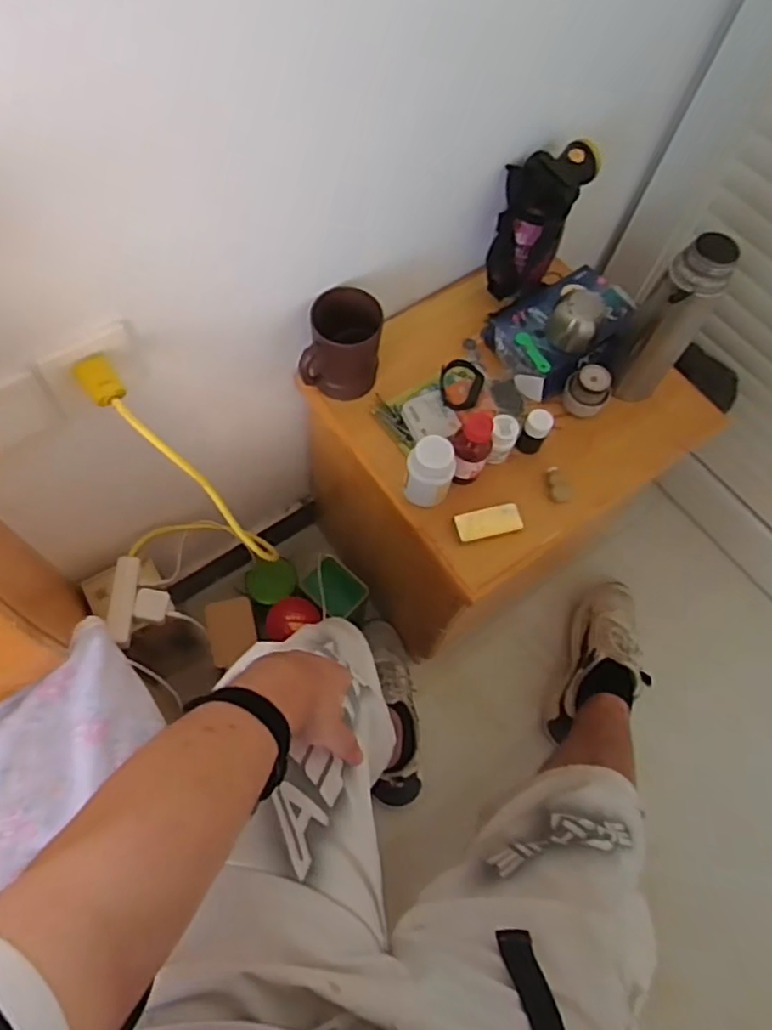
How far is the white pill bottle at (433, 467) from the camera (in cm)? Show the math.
Opposite edges: (430, 435), (430, 507)
Real size parallel to the image plane ≈ 8.1 cm
Apparent size = 507 - 435 = 72 px
Focal length ≈ 670 px
Distance from the camera = focal length * real size / apparent size = 670 * 8.1 / 72 = 75.4 cm
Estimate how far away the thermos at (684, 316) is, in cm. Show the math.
Opposite edges: (725, 234), (615, 398)
Real size parallel to the image plane ≈ 22.8 cm
Apparent size = sqrt((725 - 615)^2 + (398 - 234)^2) = 197 px
Distance from the camera = focal length * real size / apparent size = 670 * 22.8 / 197 = 77.5 cm
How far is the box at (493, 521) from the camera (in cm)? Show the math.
Opposite edges: (456, 532), (521, 516)
Real size parallel to the image plane ≈ 7.8 cm
Apparent size = sqrt((521 - 456)^2 + (532 - 516)^2) = 67 px
Distance from the camera = focal length * real size / apparent size = 670 * 7.8 / 67 = 78.0 cm
